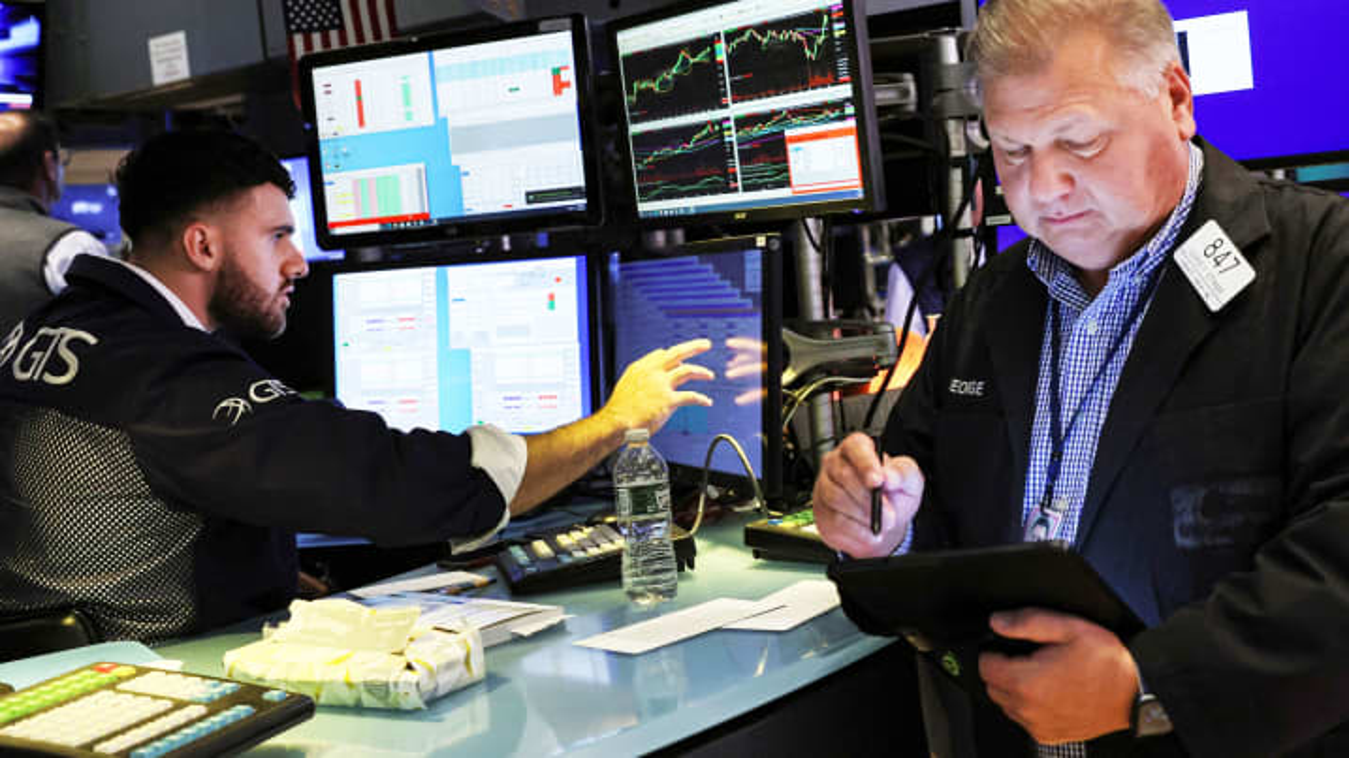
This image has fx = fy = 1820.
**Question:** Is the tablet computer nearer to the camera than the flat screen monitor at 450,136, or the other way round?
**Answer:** The tablet computer.

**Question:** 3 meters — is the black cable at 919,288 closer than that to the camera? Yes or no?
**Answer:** Yes.

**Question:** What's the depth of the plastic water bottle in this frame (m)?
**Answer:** 2.18 meters.

